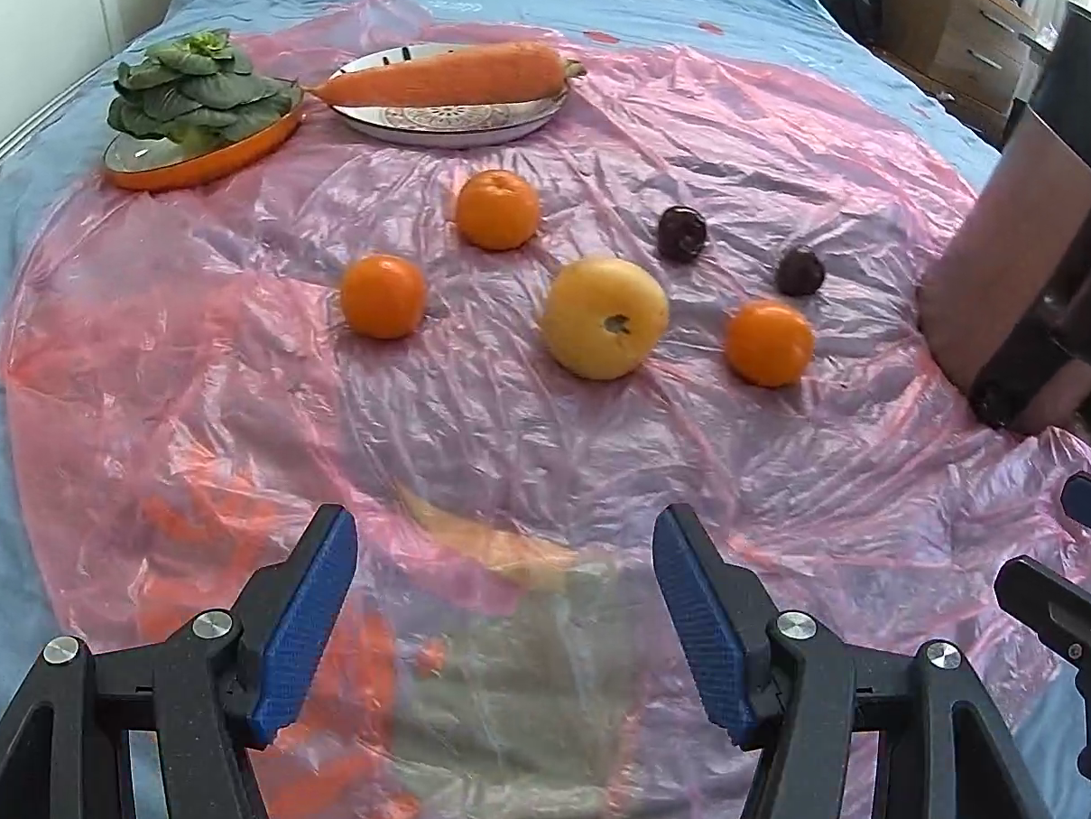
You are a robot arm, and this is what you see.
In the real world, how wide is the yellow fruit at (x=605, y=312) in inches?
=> I'd put it at 1.9 inches.
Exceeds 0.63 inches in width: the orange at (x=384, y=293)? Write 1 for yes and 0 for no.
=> 1
